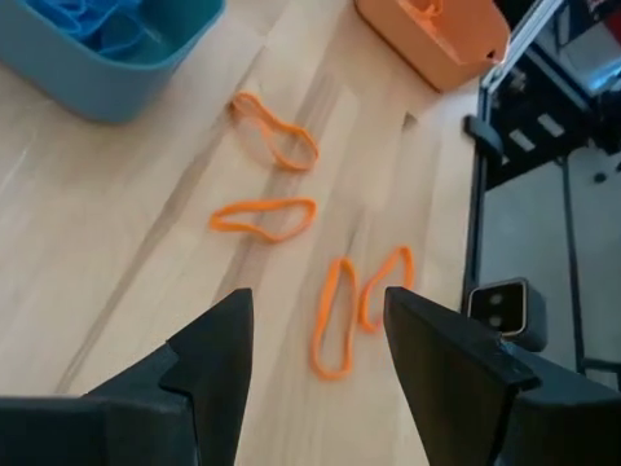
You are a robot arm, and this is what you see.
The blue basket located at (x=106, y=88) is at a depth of nineteen centimetres.
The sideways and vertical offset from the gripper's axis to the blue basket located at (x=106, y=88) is nine centimetres to the left and five centimetres up.
